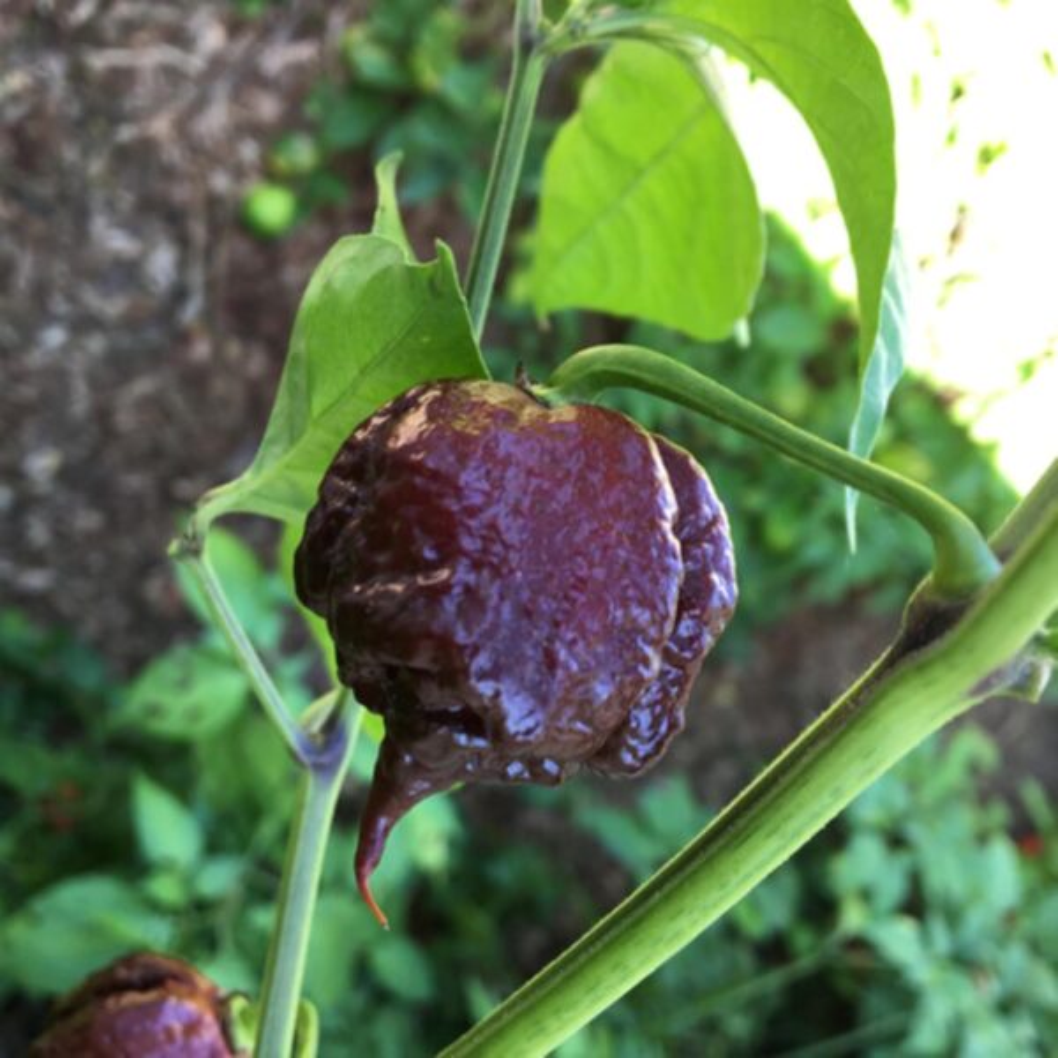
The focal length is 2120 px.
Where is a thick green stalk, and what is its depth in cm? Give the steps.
Pixel: (796, 445)
Endpoints: (588, 350), (997, 561)
Size in the image = √((997 - 588)² + (561 - 350)²) = 460 px
Physical size ≈ 4.3 cm
Depth = focal length × physical size / size in the image = 2120 × 4.3 / 460 = 19.8 cm
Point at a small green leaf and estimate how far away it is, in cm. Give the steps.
Pixel: (880, 371)
Endpoints: (849, 543), (898, 233)
Size in the image = √((898 - 849)² + (543 - 233)²) = 314 px
Physical size ≈ 3.3 cm
Depth = focal length × physical size / size in the image = 2120 × 3.3 / 314 = 22.3 cm
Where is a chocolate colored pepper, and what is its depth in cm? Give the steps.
Pixel: (512, 588)
Endpoints: (358, 879), (660, 439)
Size in the image = √((660 - 358)² + (879 - 439)²) = 534 px
Physical size ≈ 5.1 cm
Depth = focal length × physical size / size in the image = 2120 × 5.1 / 534 = 20.2 cm
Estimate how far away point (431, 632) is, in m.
0.197
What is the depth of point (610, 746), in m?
0.209
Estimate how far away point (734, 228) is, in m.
0.285
